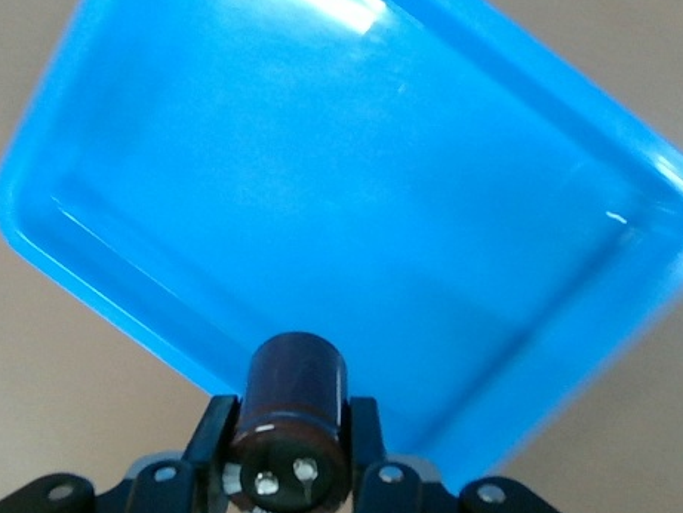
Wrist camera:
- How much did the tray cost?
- Can't tell from the photo.
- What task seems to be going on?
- The gripper seems to be moving a dark cylindrical part into or out of a tray.
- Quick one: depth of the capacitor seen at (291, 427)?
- About 5 in.
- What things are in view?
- A blue tray, a dark cylinder with two metal terminals, black gripper fingers and a tan surface.
